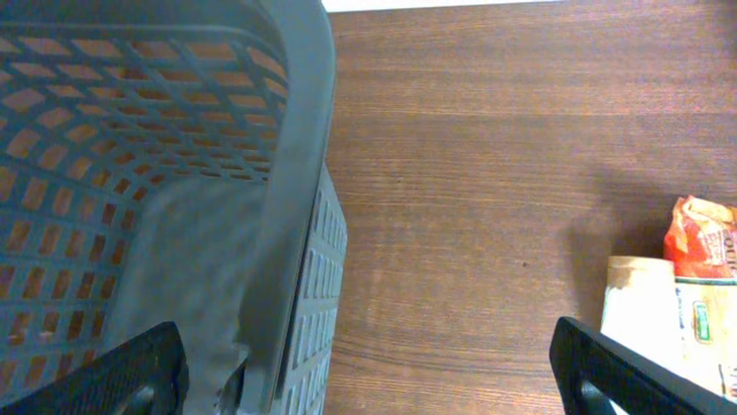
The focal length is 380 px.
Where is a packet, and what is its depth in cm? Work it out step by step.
Pixel: (703, 235)
Opposite edges: (700, 198), (700, 277)
Size in pixels = 277 - 198 = 79 px
Real size ≈ 6.5 cm
Depth = focal length × real size / size in pixels = 380 × 6.5 / 79 = 31.3 cm
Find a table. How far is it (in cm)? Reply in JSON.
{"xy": [484, 173], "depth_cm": 40.5}
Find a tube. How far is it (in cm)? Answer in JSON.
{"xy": [639, 311], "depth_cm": 31.6}
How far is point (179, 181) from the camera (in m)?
0.409
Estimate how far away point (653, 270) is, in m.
0.315
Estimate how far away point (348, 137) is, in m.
0.438
